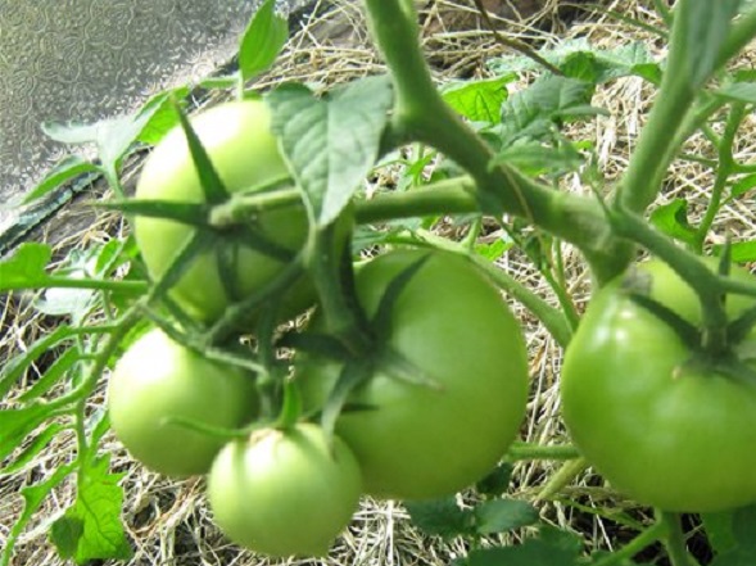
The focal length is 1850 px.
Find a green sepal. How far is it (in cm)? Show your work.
Position in the image: (161, 209)
Edge pixels: (94, 203), (207, 216)
Size in the image = √((207 - 94)² + (216 - 203)²) = 114 px
Real size ≈ 3.0 cm
Distance from the camera = focal length · real size / size in the image = 1850 · 3.0 / 114 = 48.7 cm
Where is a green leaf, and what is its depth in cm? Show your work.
Position in the image: (588, 62)
Edge pixels: (490, 60), (657, 64)
Size in the image = √((657 - 490)² + (64 - 60)²) = 167 px
Real size ≈ 6.2 cm
Distance from the camera = focal length · real size / size in the image = 1850 · 6.2 / 167 = 68.7 cm
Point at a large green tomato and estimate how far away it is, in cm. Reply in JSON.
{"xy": [678, 406], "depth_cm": 51.4}
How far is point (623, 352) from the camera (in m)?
0.525
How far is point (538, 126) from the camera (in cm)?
61.2
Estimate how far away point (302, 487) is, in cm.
48.2
